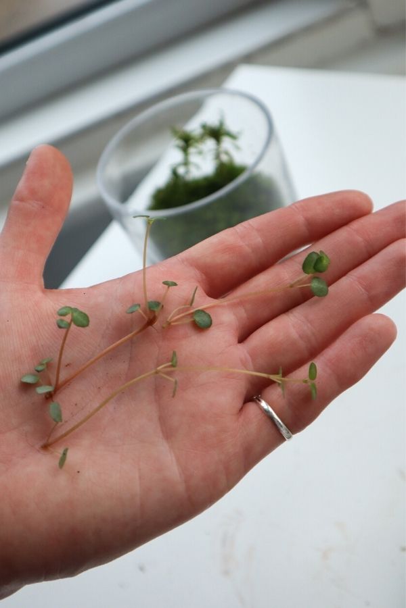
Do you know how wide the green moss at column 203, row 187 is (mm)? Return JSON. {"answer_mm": 51}
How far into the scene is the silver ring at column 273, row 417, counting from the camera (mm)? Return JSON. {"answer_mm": 357}
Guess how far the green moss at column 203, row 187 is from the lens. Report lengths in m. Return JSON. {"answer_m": 0.468}
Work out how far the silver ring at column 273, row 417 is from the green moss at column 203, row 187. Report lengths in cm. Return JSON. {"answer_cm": 14.5}
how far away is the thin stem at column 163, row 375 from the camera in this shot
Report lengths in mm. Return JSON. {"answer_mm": 357}
